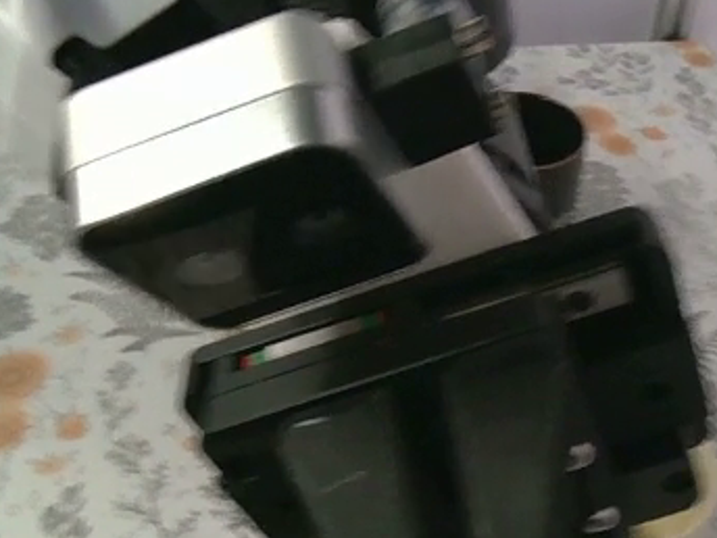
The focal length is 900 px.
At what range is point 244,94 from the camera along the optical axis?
0.412 ft

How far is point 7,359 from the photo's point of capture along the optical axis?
0.590m

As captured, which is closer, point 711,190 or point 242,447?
point 242,447

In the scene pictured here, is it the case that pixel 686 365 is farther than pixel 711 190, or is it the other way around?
pixel 711 190

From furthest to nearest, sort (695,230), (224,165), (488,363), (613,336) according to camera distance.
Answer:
(695,230) → (613,336) → (488,363) → (224,165)

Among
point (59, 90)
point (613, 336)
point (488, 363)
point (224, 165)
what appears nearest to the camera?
point (224, 165)

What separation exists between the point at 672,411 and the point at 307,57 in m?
0.107

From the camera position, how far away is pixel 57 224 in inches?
26.79

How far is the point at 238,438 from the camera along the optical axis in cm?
16.8

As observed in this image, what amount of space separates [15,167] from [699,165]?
534 mm

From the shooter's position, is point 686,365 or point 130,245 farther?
point 686,365

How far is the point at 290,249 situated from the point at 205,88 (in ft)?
0.088

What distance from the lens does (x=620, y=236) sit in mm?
163

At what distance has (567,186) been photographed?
1.808ft

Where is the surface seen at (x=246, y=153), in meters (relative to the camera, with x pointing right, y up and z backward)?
(-0.014, 0.015, -0.122)

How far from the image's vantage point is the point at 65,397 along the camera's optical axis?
56.7 cm

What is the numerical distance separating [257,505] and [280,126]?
0.287 feet

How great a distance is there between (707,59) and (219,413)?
78.3 cm

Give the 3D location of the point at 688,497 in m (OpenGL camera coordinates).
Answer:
(0.072, -0.050, -0.184)

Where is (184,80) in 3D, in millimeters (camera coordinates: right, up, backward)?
(-23, 26, -131)

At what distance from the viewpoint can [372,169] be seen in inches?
5.08

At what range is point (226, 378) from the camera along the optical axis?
17.7cm

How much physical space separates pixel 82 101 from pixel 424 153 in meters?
0.049
